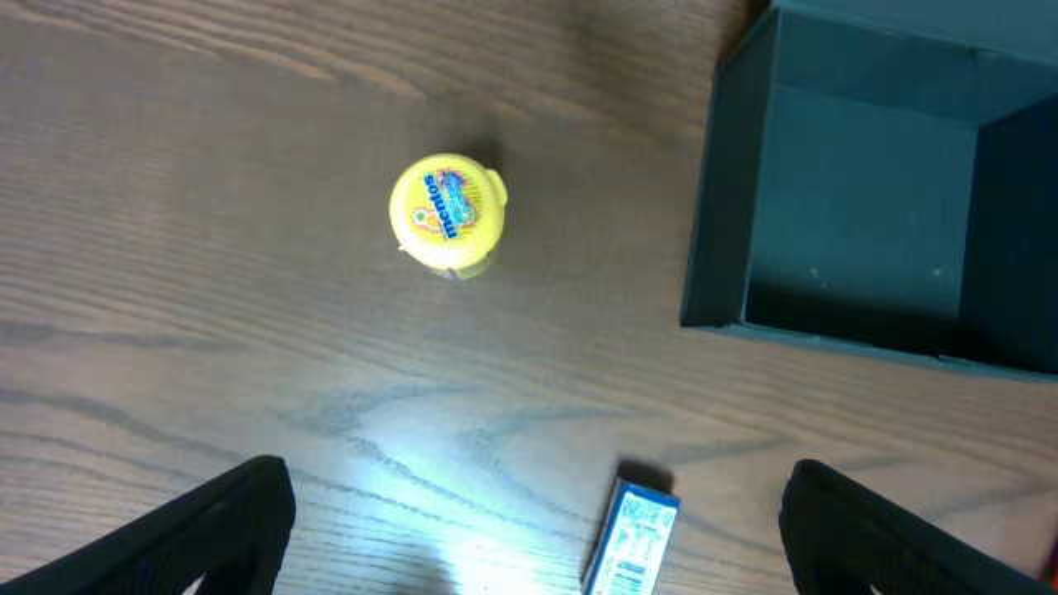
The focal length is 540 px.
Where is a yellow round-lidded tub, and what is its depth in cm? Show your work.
Position in the image: (450, 192)
Endpoints: (395, 186), (498, 238)
Size in pixels = sqrt((498 - 395)^2 + (238 - 186)^2) = 115 px
True size: about 5.6 cm
Depth = focal length * true size / size in pixels = 540 * 5.6 / 115 = 26.3 cm
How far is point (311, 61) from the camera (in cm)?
35.2
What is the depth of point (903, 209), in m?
0.371
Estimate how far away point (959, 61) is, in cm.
31.1
